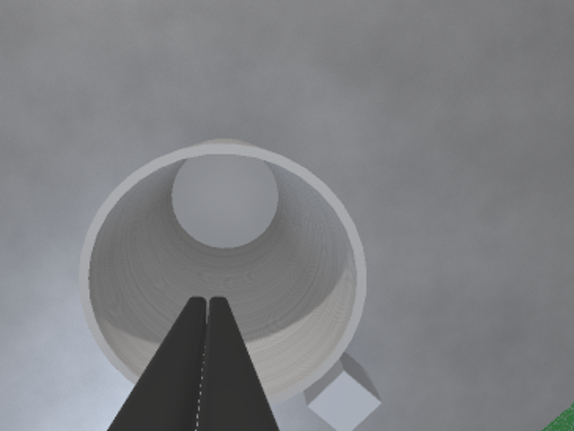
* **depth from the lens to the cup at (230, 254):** 25.3 centimeters.
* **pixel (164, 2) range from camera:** 22.2 centimeters.
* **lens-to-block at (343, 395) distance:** 26.5 centimeters.
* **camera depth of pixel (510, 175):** 27.1 centimeters.
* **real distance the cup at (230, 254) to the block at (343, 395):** 9.3 centimeters.
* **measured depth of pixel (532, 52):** 25.3 centimeters.
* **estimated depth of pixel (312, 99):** 24.5 centimeters.
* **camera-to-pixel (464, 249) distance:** 28.0 centimeters.
